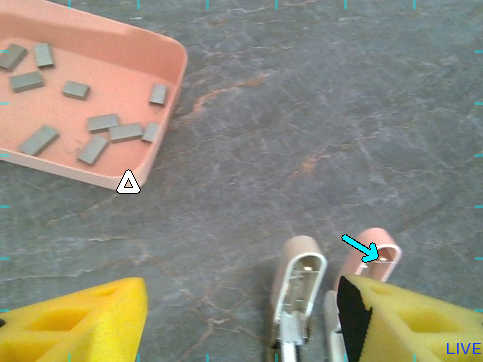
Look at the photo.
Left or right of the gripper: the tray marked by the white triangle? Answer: left
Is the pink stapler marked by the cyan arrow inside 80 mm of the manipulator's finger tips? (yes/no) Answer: no
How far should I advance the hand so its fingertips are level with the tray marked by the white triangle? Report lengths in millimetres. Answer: 115 mm
